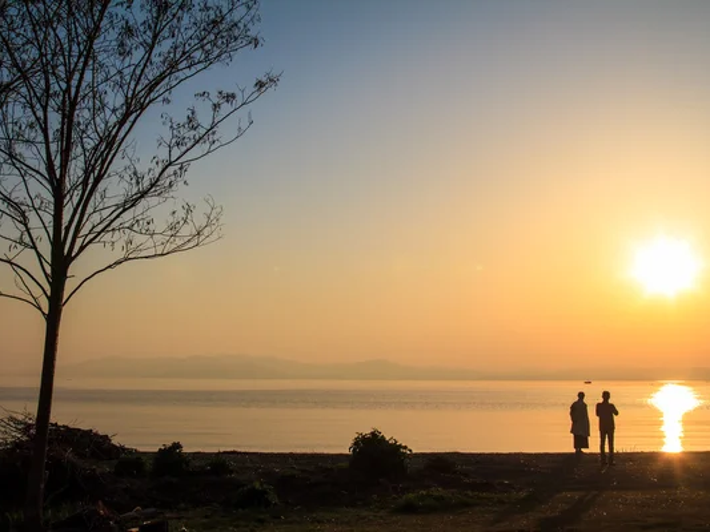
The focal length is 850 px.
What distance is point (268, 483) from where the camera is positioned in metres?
20.3

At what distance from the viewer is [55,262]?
14691 millimetres

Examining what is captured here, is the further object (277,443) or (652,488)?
(277,443)

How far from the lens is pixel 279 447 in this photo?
44.0m

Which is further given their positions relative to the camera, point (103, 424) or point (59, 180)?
point (103, 424)

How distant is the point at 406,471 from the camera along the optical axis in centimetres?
2214

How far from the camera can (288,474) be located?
2100cm

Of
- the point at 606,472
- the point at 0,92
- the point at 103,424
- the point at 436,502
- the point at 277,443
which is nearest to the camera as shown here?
the point at 0,92

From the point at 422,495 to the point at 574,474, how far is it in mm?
6294

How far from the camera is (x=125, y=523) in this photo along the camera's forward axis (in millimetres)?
15075

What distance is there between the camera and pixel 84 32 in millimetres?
14981

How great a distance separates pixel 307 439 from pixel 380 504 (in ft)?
107

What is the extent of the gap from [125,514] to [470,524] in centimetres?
669

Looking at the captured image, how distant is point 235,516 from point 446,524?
4.33 meters

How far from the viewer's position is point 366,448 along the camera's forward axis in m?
21.7

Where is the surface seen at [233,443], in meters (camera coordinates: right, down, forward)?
(-6.58, 9.64, 46.03)

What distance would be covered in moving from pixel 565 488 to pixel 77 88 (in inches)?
567

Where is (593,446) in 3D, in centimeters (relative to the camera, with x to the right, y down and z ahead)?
(1253, 948, 4460)

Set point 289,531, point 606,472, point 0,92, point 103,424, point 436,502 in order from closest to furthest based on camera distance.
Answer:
point 0,92, point 289,531, point 436,502, point 606,472, point 103,424

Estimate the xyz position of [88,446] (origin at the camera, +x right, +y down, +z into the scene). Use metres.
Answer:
(-7.14, 4.84, 22.74)

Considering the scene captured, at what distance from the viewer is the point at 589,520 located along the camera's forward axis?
1630 cm

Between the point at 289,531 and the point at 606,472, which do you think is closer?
the point at 289,531

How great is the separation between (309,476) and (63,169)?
10.1m
